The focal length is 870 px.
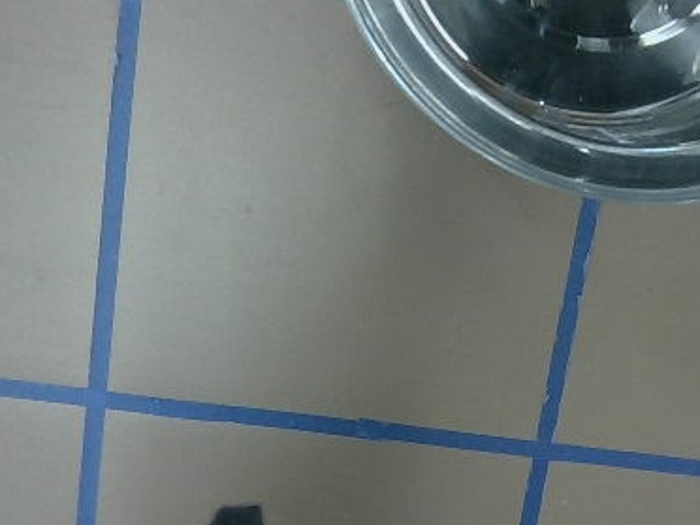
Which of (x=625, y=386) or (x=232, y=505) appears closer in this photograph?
(x=625, y=386)

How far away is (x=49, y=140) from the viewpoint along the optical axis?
1.469 ft

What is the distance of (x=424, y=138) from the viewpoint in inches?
17.09

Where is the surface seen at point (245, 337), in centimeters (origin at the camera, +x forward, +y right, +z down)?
(46.8, -5.4, 3.9)

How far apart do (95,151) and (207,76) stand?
6.8 cm

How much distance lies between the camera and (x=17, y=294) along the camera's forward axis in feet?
1.541

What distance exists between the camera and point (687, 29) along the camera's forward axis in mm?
369

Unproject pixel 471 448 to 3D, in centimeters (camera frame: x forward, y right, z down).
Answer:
(47.7, 6.6, 10.1)

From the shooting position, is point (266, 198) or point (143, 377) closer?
point (266, 198)

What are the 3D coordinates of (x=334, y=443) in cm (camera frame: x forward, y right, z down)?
(48.1, -0.8, 9.7)

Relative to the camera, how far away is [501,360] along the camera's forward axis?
18.21 inches

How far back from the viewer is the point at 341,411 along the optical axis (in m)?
0.476

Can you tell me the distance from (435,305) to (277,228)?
9.1 cm

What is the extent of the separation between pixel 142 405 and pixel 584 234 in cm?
24.9

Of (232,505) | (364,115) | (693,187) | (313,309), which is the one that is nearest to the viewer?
(693,187)

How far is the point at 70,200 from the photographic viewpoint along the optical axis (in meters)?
0.455

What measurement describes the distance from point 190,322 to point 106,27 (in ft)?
0.503

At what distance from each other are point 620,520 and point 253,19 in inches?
13.16

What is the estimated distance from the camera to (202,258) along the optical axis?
0.459 metres

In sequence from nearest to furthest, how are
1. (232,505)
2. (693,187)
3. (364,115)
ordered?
(693,187)
(364,115)
(232,505)

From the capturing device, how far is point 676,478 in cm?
47.5

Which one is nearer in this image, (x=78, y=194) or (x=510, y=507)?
(x=78, y=194)

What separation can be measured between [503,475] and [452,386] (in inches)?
2.34
